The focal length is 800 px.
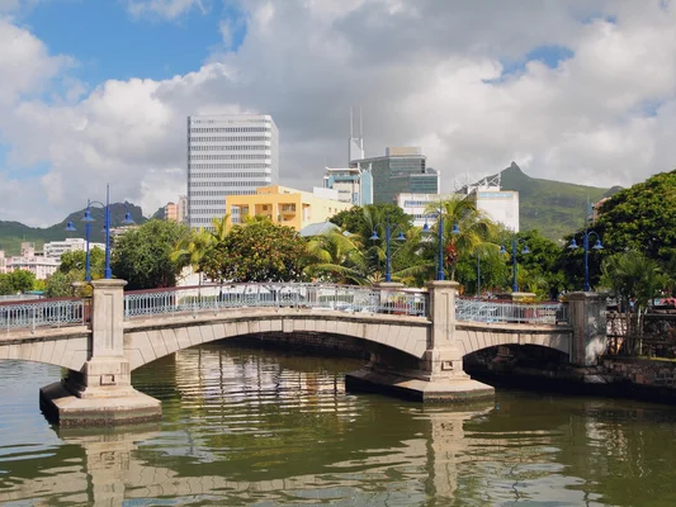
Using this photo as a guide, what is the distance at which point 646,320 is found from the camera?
1369 inches

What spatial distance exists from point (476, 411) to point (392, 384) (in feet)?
13.6

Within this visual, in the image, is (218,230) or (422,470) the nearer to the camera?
(422,470)

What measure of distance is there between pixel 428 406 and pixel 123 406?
36.9 feet

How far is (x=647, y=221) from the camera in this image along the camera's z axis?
157 feet

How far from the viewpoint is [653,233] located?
47.3m

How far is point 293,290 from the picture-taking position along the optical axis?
102 ft

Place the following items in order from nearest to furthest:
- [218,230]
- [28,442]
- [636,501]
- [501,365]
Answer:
1. [636,501]
2. [28,442]
3. [501,365]
4. [218,230]

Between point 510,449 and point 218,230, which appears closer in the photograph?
point 510,449

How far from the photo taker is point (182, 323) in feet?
91.3

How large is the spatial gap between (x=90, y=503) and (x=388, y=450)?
347 inches

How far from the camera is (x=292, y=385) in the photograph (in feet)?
121

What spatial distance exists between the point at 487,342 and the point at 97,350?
15713mm

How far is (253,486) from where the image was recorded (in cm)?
1922

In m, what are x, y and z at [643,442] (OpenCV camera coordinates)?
(9.23, 5.73, 24.33)

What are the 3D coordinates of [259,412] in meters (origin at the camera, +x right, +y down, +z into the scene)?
(-2.89, 5.86, 29.43)

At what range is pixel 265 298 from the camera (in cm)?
3096

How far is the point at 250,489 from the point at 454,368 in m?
14.5

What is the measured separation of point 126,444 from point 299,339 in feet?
106

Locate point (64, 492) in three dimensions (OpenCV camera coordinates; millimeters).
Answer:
(-6343, 5536, 18463)

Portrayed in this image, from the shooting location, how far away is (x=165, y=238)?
70.1 meters

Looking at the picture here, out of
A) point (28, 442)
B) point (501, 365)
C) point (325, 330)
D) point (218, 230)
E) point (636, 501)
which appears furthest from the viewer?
point (218, 230)

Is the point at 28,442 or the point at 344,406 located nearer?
the point at 28,442
